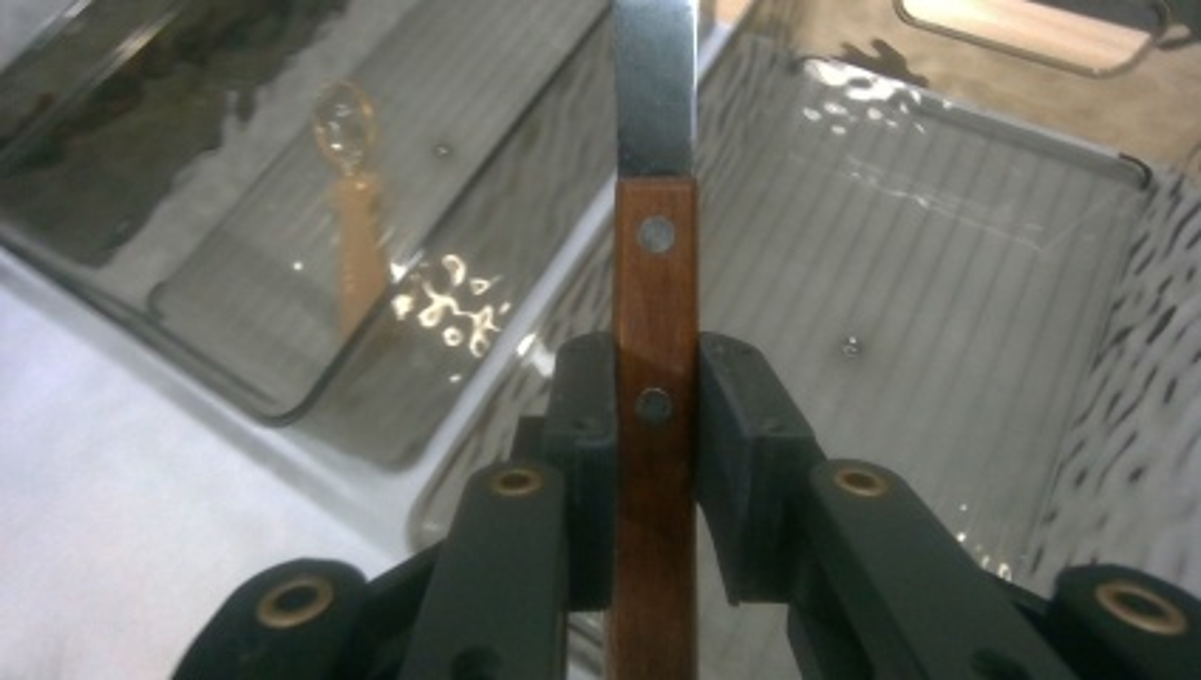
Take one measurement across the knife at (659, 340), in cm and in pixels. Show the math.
Real size ≈ 1.1 cm
Edge pixels: (616, 340), (695, 340)
Size in pixels = 695 − 616 = 79 px
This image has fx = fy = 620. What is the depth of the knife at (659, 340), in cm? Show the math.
Distance = focal length × real size / size in pixels = 620 × 1.1 / 79 = 8.6 cm
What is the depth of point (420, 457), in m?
0.227
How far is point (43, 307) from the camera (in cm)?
27.3
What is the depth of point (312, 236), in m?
0.271
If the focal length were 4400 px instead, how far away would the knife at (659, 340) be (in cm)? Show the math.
Distance = focal length × real size / size in pixels = 4400 × 1.1 / 79 = 61.3 cm
